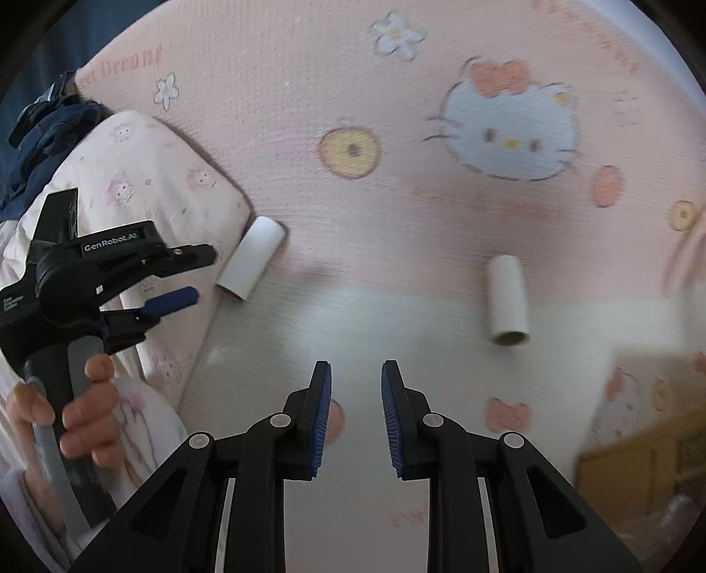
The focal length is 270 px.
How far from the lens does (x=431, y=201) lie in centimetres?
28.0

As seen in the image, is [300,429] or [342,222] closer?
[300,429]

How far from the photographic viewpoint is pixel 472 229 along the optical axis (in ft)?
0.96

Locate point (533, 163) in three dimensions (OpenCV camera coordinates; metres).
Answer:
(0.215, -0.156, 0.236)

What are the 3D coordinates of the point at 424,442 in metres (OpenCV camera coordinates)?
(0.022, 0.044, 0.071)

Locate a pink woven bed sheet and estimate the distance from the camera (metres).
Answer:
[397,110], 0.231 metres

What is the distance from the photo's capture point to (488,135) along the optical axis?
0.23 m

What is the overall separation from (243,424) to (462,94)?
414 millimetres

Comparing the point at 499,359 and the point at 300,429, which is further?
the point at 499,359

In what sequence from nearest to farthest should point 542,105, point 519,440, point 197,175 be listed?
point 519,440
point 542,105
point 197,175

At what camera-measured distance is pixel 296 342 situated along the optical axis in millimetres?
298

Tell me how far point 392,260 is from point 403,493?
25.5cm

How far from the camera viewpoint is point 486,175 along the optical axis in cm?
25.6

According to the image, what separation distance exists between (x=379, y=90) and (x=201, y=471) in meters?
0.32

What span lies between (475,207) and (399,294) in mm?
139

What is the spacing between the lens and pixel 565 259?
30.0cm

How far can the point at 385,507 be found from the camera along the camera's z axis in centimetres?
19.6

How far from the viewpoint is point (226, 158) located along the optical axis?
0.29m
